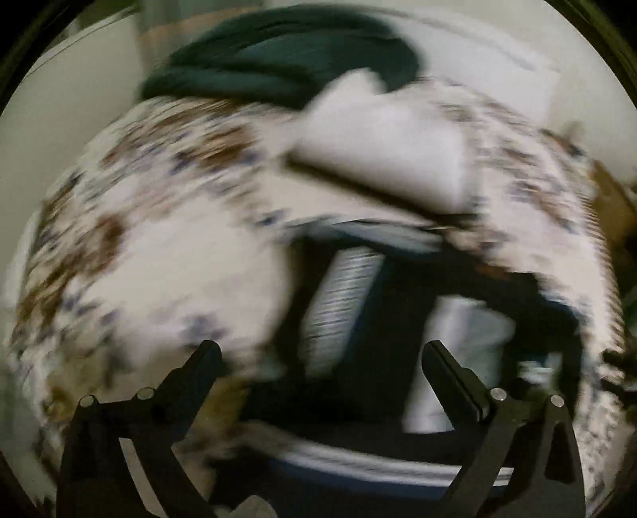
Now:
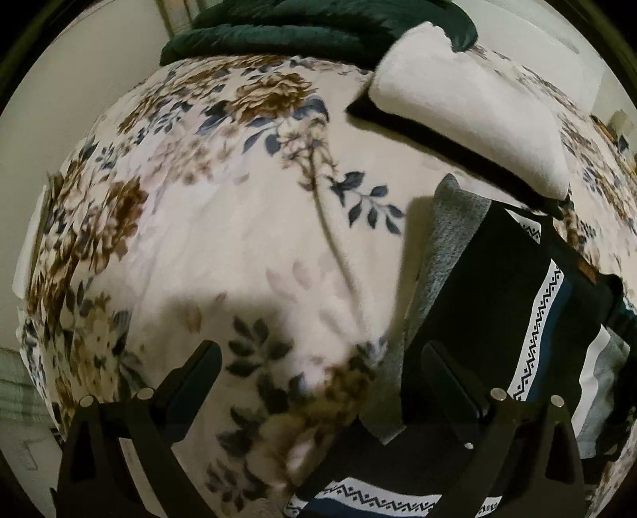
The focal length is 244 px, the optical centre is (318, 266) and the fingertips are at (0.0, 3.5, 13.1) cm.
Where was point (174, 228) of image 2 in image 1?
[149, 253]
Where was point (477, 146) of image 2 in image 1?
[382, 182]
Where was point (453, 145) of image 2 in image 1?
[363, 184]
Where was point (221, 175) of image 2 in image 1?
[184, 213]
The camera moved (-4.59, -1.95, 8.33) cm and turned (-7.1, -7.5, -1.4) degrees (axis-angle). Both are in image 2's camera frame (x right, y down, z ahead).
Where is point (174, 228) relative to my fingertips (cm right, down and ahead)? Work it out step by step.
In image 1: (149, 253)
Lens distortion: too large to triangulate
Depth by eye ~ 22.1 cm
Right of the camera ~ -15.0 cm
Down from the camera ~ -4.0 cm
From the fingertips = (right, down, depth) - fingertips = (-15.0, -4.0, 22.1) - (0.0, 3.5, 13.1) = (-15.0, -7.5, 9.0) cm
Between the fingers? no
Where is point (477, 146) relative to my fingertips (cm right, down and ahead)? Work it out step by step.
In image 1: (382, 182)
Lens distortion: too large to triangulate
Depth by eye ~ 20.4 cm
Right of the camera ~ 17.7 cm
Down from the camera ~ -13.4 cm
From the fingertips = (right, down, depth) - fingertips = (17.7, -13.4, 20.4) - (0.0, 3.5, 13.1) = (17.7, -16.9, 7.3) cm
Between the fingers? no
